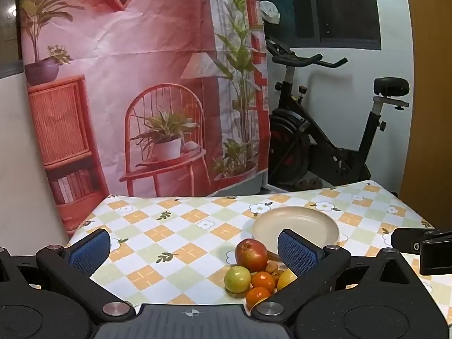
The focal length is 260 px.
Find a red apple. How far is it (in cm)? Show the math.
Position in the image: (251, 254)
Endpoints: (245, 267), (259, 241)
Size in the image = √((259 − 245)² + (267 − 241)²) = 30 px
Physical size ≈ 5.3 cm
Depth = focal length × physical size ÷ size in the image = 260 × 5.3 ÷ 30 = 45.9 cm
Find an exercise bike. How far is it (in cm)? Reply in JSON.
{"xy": [294, 156], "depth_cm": 155.7}
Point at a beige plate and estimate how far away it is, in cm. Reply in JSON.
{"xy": [309, 223], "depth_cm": 56.6}
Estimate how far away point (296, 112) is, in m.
1.472
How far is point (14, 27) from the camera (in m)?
0.863
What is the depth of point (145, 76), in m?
0.996
